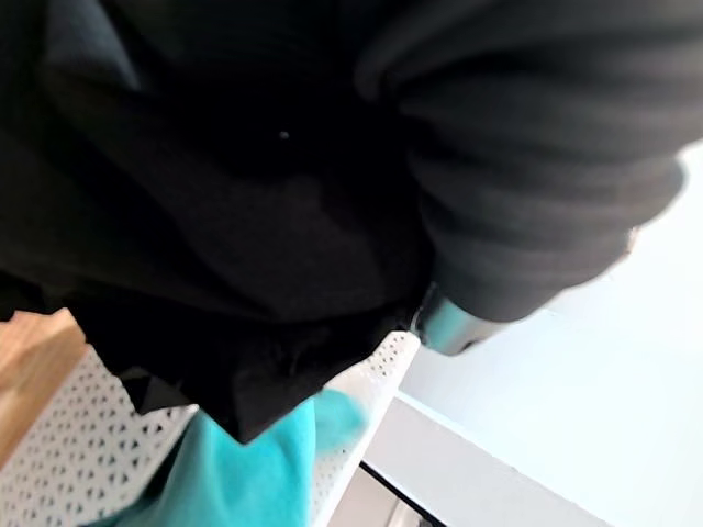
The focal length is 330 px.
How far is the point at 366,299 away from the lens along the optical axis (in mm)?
83

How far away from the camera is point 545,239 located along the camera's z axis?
6.9 centimetres

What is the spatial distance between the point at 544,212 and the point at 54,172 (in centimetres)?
10.5

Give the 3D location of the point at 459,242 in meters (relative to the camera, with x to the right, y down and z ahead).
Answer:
(0.022, -0.007, 0.074)

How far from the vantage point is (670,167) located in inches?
2.44

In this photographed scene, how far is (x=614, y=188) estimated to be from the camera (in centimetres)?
6.2

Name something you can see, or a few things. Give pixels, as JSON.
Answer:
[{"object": "black cloth", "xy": [220, 209]}]

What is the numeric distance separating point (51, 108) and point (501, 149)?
0.09 m

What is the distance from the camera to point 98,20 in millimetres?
61

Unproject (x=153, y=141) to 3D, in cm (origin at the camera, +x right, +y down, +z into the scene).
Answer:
(-4.4, -2.8, 7.1)

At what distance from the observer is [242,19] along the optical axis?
0.06 meters

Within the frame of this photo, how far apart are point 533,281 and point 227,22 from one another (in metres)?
0.08

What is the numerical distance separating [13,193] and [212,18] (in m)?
0.06

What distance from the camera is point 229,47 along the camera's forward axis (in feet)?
0.22

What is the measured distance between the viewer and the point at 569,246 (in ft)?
0.23
